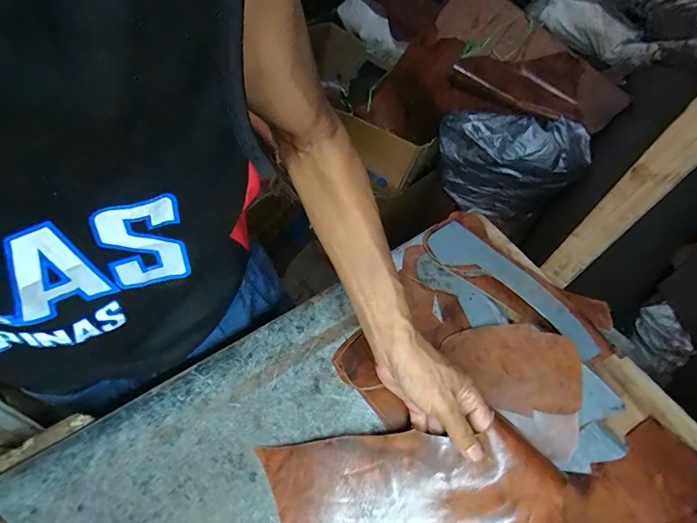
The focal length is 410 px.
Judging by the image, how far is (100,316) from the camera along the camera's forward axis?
0.963 feet

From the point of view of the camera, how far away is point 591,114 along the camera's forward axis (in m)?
1.080

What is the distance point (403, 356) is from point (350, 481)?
14.4 cm

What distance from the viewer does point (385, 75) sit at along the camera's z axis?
61.83 inches

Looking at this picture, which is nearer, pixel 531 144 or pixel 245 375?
pixel 245 375

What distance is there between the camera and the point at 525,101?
3.727 feet

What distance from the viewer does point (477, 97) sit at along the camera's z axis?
119.2 cm

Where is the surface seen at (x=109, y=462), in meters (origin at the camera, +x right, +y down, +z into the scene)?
(-0.239, 0.201, 0.407)

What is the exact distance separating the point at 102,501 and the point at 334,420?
235 millimetres

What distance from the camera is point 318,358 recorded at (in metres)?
0.470

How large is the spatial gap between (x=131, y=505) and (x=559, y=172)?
1.124 meters

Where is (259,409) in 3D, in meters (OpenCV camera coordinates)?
(-0.096, 0.160, 0.441)

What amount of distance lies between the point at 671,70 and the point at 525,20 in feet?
1.438

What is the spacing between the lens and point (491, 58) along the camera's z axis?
124.4 centimetres

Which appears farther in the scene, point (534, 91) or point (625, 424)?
point (534, 91)

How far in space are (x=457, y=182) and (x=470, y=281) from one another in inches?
33.90

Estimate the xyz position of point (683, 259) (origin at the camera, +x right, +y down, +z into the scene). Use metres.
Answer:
(0.900, -0.004, 1.095)

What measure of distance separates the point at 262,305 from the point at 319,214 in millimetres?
220

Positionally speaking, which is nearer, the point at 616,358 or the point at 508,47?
the point at 616,358

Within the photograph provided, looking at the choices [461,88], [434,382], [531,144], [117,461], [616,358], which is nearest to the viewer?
[434,382]

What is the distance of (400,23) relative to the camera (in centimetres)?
148.3

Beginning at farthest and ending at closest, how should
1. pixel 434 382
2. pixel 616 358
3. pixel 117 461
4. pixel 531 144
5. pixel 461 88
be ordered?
pixel 461 88 → pixel 531 144 → pixel 616 358 → pixel 117 461 → pixel 434 382

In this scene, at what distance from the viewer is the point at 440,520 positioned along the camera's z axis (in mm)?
373
